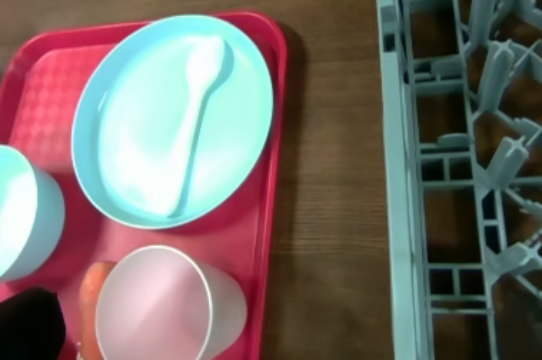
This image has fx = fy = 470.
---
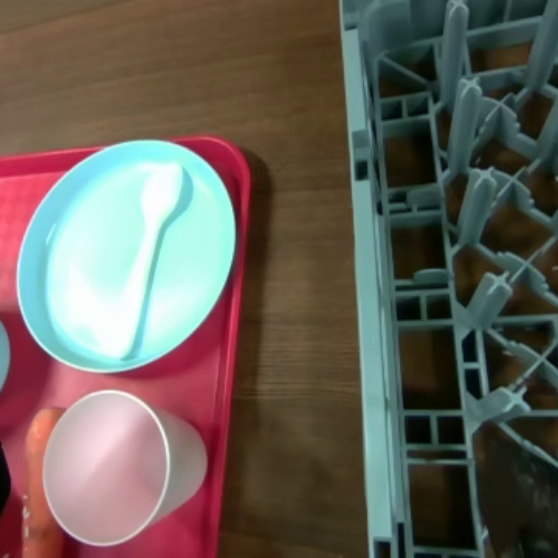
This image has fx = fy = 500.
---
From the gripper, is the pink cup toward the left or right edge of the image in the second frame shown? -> left
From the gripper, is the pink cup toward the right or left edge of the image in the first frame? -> left
